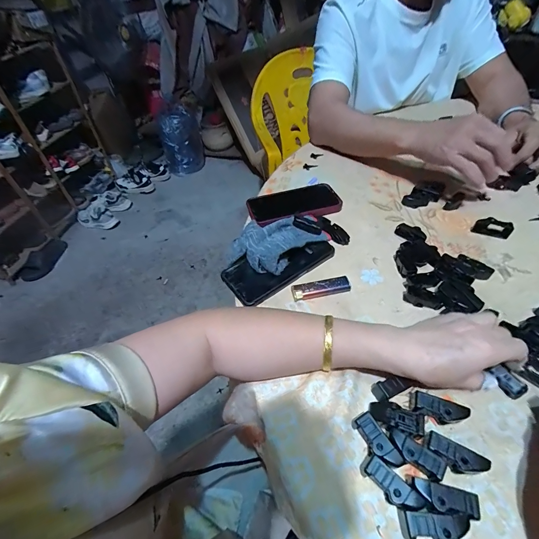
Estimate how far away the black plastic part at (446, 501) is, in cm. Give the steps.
Edges: (413, 486), (479, 505)
True size: about 5.7 cm
Size in pixels = sqrt((479 - 413)^2 + (505 - 486)^2) = 69 px
Focal length: about 290 px
Depth = focal length * true size / size in pixels = 290 * 5.7 / 69 = 24.0 cm
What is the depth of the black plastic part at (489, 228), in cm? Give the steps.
Edges: (475, 223), (513, 231)
True size: about 6.0 cm
Size in pixels = sqrt((513 - 475)^2 + (231 - 223)^2) = 39 px
Depth = focal length * true size / size in pixels = 290 * 6.0 / 39 = 44.6 cm
